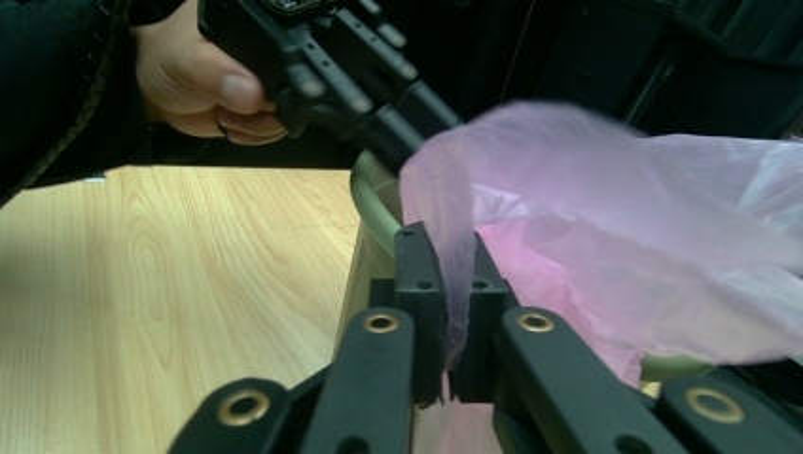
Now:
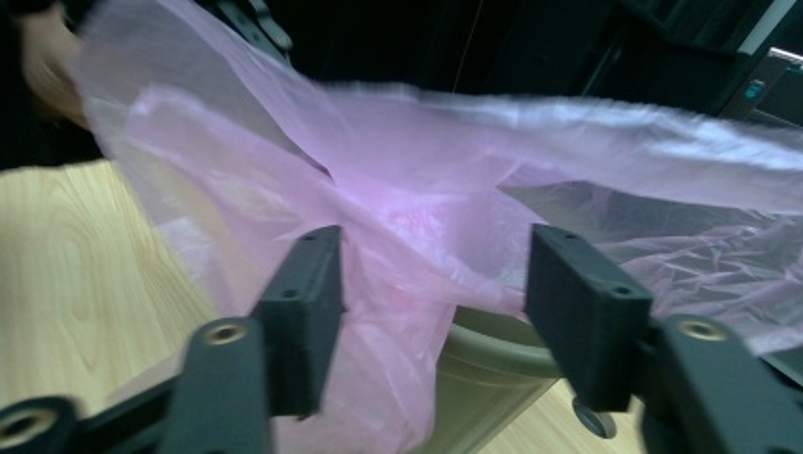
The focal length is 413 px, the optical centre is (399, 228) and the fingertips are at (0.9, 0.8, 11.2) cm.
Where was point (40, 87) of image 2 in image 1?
[150, 88]
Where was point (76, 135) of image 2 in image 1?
[172, 134]
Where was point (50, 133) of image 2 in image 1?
[149, 132]
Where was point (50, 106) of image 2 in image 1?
[156, 107]
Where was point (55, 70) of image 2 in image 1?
[171, 71]
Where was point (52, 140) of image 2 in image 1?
[153, 137]
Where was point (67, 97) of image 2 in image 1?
[175, 96]
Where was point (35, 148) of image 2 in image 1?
[138, 143]
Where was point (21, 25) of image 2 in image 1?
[138, 34]
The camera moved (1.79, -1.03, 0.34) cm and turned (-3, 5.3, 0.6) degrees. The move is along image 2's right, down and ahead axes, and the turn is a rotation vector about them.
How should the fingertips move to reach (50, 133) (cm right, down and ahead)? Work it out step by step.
Same point in image 1: (149, 132)
Lens distortion: small
Without the rotation = (149, 132) rotated by (3, -5.3, -0.6) degrees = (88, 105)
Disparity in x = 88 - 50 = 38 px
Pixels from centre = 88 - 399 = -311 px
Depth = (focal length · move right - pixels from centre · move ahead) / disparity = (413 · 1.79 - (-311) · 0.34) / 38 = (739.27 - (-105.74)) / 38 = 845.01 / 38 = 22.2 cm
Right of the camera ≈ -19.0 cm
Down from the camera ≈ -5.2 cm
Offset = (right, down, depth) - fingertips = (-19.0, -5.2, 22.2) - (0.9, 0.8, 11.2) = (-19.9, -6.0, 11.0) cm
Between the fingers? no
